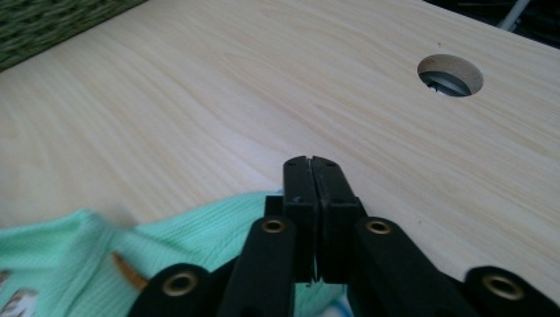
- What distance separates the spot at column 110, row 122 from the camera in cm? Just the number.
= 21.7
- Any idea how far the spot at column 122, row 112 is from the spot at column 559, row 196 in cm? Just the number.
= 29.9
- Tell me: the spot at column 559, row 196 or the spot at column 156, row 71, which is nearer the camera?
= spot at column 559, row 196
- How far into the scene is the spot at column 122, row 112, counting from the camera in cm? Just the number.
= 22.1
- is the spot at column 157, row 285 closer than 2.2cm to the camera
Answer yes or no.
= no
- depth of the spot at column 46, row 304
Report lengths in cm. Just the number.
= 14.0
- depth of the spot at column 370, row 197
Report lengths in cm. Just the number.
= 17.6
